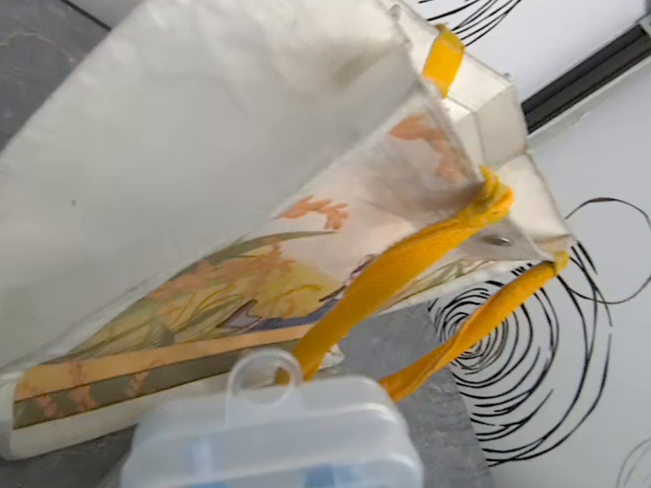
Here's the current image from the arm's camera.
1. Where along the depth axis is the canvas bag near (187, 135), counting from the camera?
24.4 cm.
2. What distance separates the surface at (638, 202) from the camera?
72.2 cm.
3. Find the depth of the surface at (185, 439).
8.0 cm.
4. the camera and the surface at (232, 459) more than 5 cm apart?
Yes.
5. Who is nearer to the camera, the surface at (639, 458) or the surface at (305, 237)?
The surface at (305, 237).
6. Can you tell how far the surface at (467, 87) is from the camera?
41.8 cm.
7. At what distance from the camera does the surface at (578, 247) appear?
74.9 cm.
